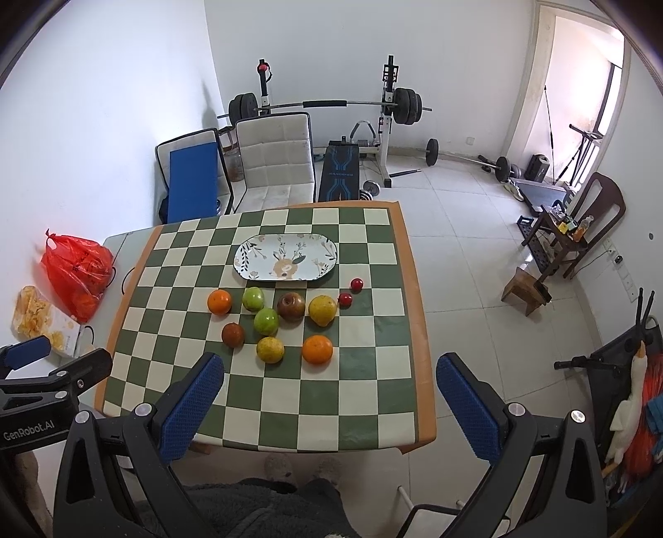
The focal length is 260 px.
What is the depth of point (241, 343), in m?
0.545
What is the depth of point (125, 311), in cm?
60.3
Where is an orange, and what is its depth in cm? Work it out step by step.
Position in the image: (316, 348)
Edge pixels: (301, 349), (332, 349)
Size in the image = 332 - 301 = 31 px
Actual size ≈ 6.4 cm
Depth = focal length × actual size / size in the image = 260 × 6.4 / 31 = 53.7 cm
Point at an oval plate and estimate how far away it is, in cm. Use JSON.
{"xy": [268, 256], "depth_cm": 68.6}
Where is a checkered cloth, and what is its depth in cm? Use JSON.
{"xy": [353, 402], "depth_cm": 48.0}
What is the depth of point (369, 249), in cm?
70.2
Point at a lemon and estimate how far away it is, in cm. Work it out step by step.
Position in the image: (323, 307)
Edge pixels: (312, 320), (333, 298)
Size in the image = √((333 - 312)² + (320 - 298)²) = 30 px
Actual size ≈ 6.5 cm
Depth = focal length × actual size / size in the image = 260 × 6.5 / 30 = 56.3 cm
